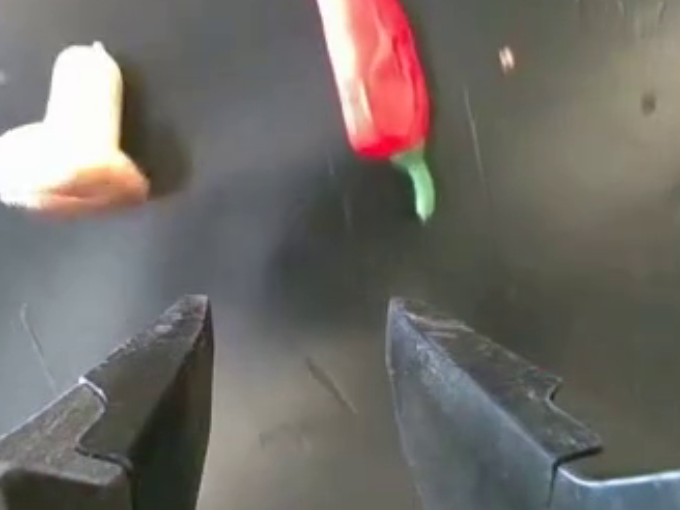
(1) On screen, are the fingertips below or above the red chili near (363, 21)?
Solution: below
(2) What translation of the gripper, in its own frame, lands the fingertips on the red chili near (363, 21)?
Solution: 1.0 centimeters right, 4.7 centimeters up, 2.2 centimeters forward
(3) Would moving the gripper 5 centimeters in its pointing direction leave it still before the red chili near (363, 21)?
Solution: nope
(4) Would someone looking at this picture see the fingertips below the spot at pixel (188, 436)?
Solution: nope
